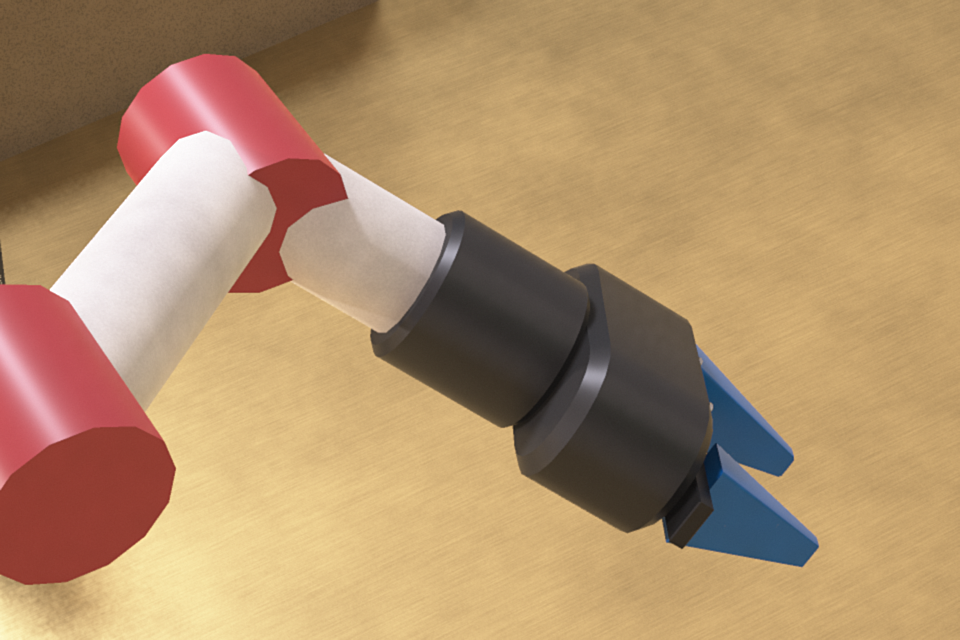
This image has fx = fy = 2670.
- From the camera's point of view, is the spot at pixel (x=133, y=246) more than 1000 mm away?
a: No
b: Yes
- a
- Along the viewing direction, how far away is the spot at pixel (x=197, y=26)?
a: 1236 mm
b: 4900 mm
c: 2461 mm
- a
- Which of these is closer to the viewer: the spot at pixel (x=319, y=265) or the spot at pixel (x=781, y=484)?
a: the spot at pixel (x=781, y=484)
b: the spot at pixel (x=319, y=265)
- b
